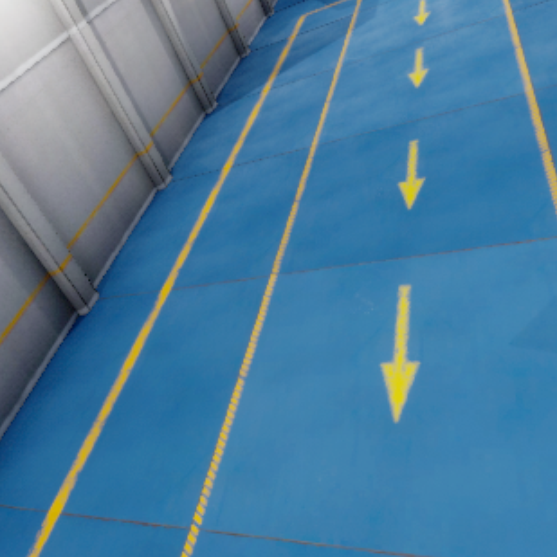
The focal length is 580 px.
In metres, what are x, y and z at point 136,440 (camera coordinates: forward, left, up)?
(7.60, 1.90, -2.09)

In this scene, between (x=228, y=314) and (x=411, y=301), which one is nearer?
(x=411, y=301)

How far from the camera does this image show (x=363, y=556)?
5.66 meters

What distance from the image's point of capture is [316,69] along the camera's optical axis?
50.4 ft

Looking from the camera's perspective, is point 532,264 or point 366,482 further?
point 532,264

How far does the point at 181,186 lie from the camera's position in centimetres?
1300

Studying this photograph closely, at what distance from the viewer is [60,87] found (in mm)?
10531

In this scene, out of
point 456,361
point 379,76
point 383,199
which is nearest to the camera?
point 456,361

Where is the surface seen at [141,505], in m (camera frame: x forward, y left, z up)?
(6.83, 1.63, -2.60)

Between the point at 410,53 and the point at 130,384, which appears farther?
the point at 410,53

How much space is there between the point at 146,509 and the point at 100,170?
708cm

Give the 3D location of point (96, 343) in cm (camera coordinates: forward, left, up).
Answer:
(955, 311, -108)

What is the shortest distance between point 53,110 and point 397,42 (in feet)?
29.1

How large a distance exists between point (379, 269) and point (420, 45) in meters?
7.87

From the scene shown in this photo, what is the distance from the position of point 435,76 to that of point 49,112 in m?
7.93

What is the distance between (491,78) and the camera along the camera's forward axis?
37.4 ft

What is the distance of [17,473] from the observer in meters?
7.90

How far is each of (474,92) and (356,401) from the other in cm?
705

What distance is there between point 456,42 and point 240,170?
223 inches

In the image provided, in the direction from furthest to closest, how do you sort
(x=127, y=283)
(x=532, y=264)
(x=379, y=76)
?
(x=379, y=76) > (x=127, y=283) > (x=532, y=264)

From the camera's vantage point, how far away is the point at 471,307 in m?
7.39

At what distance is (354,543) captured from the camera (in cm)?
576

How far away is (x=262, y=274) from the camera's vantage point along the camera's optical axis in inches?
367
